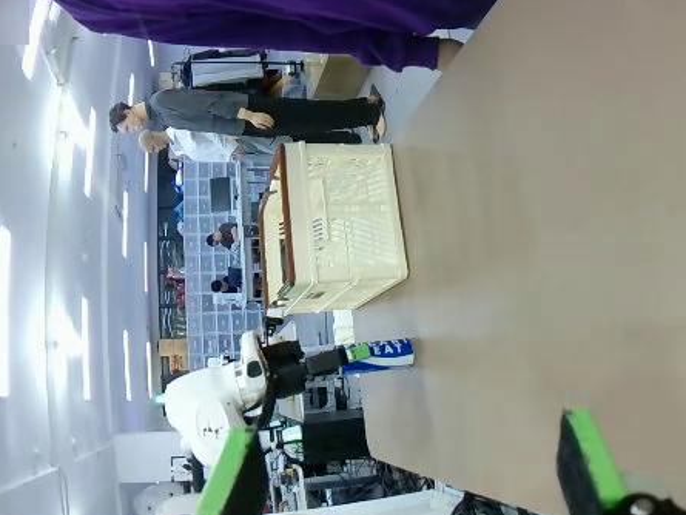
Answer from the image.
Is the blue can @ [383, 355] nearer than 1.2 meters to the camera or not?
Yep
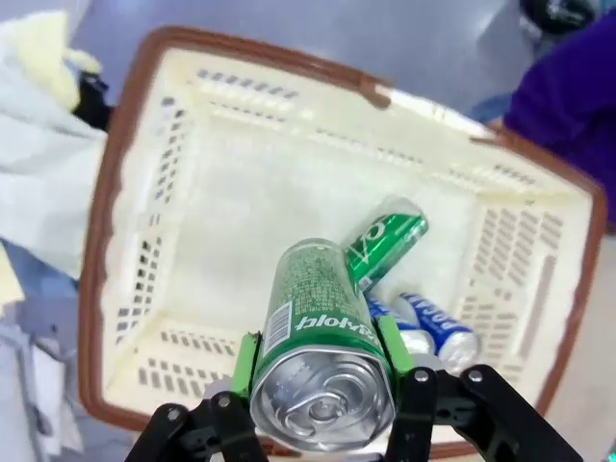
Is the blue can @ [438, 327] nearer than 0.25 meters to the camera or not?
Nope
